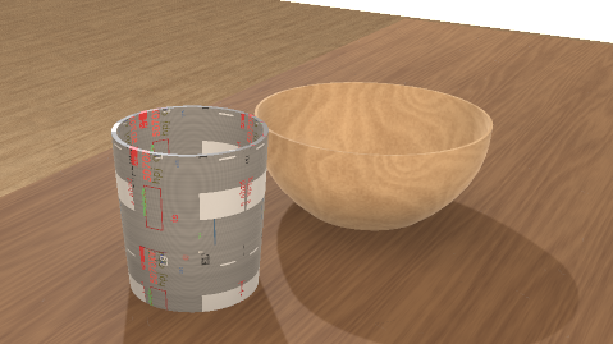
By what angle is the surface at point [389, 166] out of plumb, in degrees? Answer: 3°
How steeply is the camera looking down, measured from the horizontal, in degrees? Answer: 21°
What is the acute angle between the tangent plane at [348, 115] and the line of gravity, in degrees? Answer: 18°
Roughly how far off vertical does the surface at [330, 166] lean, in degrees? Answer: 6°
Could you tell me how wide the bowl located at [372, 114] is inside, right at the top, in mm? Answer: 141 millimeters
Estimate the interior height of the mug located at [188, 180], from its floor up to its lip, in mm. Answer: 78 millimeters
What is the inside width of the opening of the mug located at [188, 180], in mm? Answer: 71 millimeters
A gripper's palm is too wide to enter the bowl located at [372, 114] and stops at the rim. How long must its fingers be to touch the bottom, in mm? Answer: 56 millimeters
